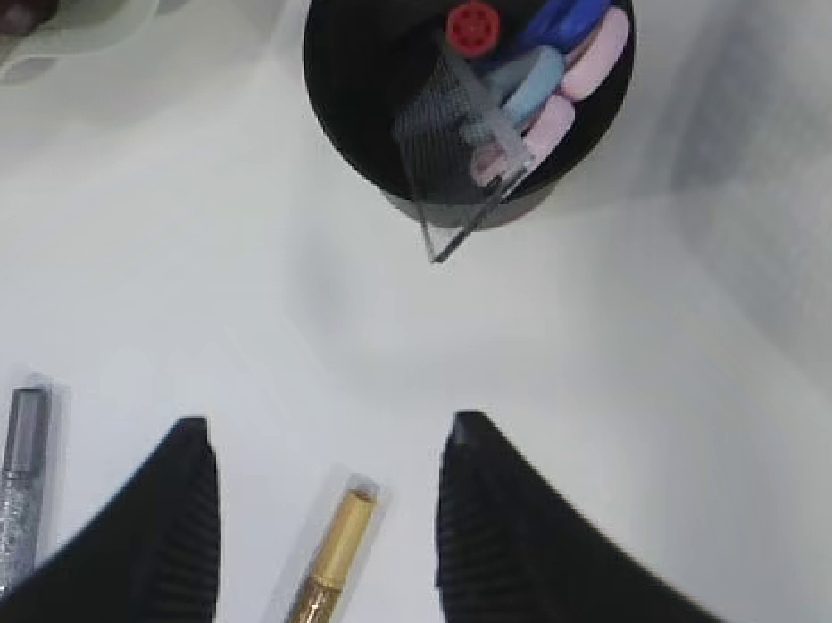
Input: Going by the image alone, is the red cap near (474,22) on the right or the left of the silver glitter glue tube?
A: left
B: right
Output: B
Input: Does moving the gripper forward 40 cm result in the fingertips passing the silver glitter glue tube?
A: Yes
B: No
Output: A
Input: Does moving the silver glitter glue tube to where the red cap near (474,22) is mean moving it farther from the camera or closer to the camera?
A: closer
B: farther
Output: A
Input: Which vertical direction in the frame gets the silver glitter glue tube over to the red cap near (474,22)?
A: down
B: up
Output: B
